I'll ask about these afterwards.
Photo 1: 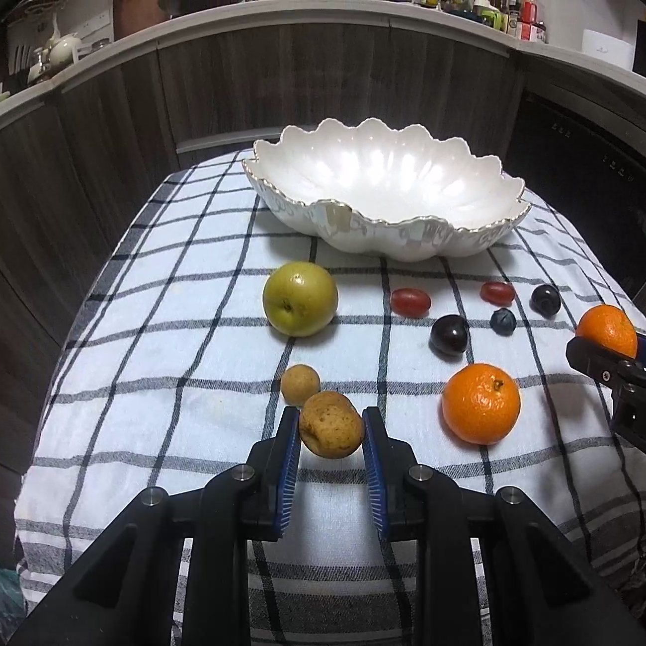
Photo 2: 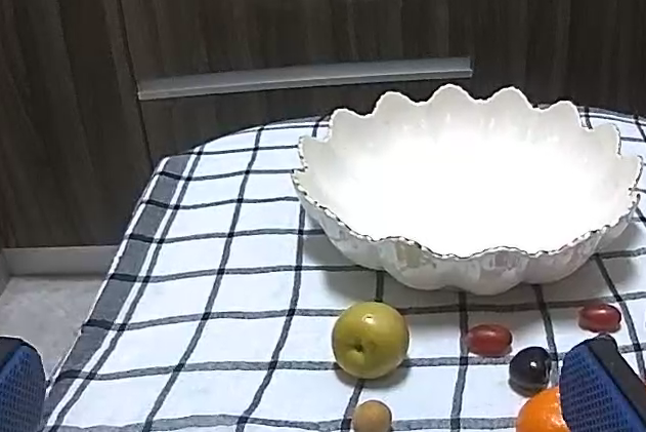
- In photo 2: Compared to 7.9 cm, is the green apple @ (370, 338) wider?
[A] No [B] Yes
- A
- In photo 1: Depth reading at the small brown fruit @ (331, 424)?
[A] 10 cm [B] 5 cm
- A
